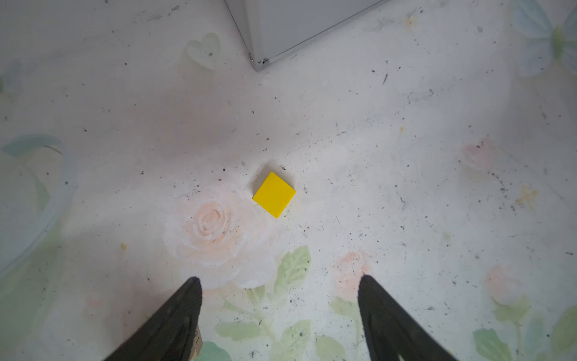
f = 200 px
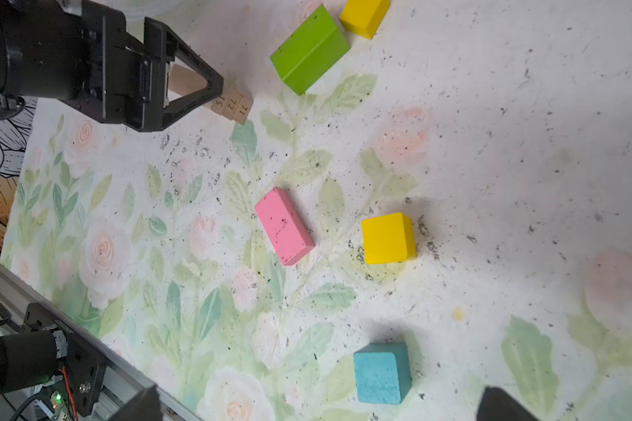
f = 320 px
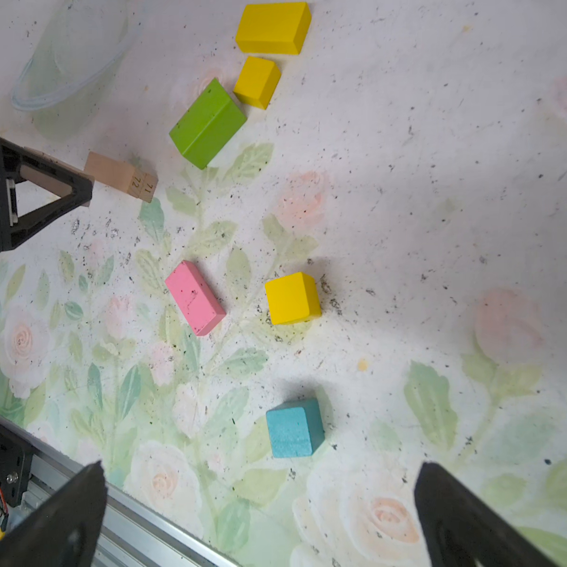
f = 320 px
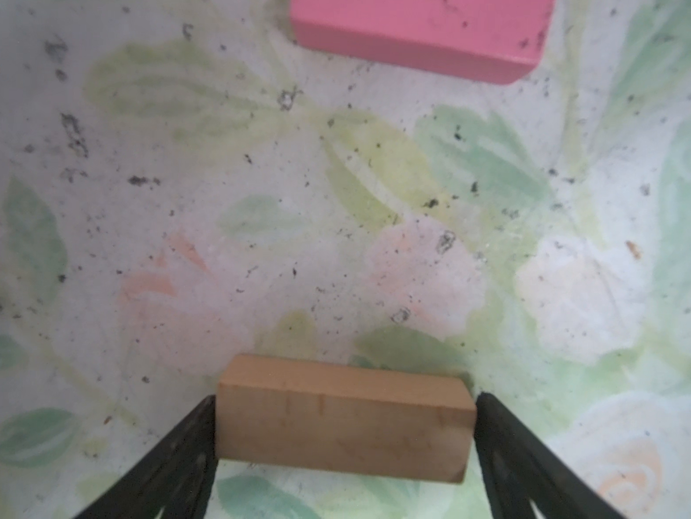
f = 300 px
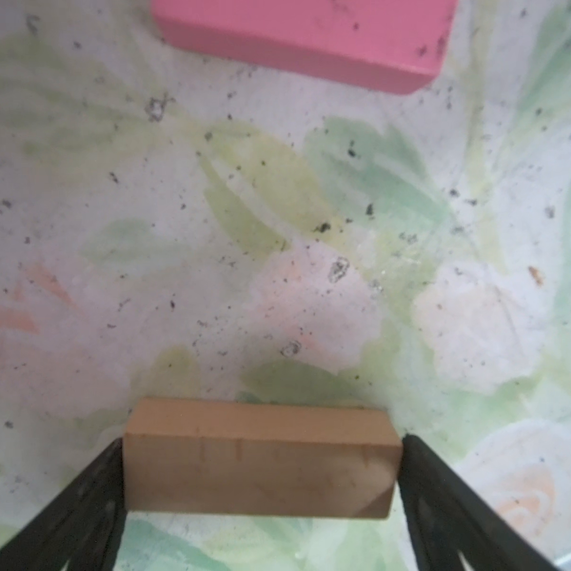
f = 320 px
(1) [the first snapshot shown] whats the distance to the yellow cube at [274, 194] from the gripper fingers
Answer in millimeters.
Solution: ~100 mm
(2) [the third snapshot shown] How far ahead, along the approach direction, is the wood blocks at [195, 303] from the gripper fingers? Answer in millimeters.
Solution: ~185 mm
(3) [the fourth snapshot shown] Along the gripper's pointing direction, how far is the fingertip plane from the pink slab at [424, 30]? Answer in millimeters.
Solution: ~20 mm
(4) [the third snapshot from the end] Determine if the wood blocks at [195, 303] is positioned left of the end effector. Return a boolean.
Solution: true
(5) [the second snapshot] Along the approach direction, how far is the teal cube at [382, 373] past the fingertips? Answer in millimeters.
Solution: ~84 mm
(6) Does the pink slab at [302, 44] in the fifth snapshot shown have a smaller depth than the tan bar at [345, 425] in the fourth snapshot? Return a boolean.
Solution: true
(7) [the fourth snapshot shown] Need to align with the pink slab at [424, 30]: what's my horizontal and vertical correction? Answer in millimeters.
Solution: right by 18 mm, up by 98 mm
